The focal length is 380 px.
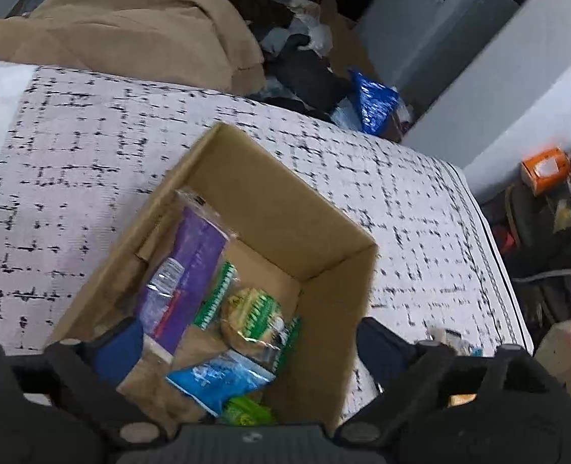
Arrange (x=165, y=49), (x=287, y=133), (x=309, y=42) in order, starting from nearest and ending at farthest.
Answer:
(x=287, y=133)
(x=165, y=49)
(x=309, y=42)

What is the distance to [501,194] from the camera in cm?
98.1

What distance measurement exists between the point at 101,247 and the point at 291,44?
1.252 m

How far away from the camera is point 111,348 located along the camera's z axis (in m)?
0.101

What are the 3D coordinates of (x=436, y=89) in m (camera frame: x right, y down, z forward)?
(0.597, -0.549, 1.308)

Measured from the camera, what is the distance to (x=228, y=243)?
295 mm

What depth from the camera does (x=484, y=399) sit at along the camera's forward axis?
0.065 m

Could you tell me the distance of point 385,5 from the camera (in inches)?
52.57

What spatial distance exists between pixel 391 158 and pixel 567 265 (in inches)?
21.91

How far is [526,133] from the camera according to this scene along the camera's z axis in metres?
0.803

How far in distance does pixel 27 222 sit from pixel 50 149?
0.079 m

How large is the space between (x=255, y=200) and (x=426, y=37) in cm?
121.5

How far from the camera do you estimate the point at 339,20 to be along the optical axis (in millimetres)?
1585

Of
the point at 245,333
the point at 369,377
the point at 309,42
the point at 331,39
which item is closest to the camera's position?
the point at 245,333

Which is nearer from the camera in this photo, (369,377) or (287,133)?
(369,377)

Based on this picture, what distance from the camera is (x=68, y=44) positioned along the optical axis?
0.420 m

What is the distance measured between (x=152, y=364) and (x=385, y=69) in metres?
1.413

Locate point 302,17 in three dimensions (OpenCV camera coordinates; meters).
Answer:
(0.100, -1.026, 1.594)

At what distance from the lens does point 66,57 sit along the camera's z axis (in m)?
0.419

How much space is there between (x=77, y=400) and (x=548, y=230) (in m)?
1.012

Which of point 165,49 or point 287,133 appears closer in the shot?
point 287,133

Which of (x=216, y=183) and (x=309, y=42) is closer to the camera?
(x=216, y=183)

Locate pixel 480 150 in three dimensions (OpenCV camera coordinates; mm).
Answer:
(509, -208, 866)
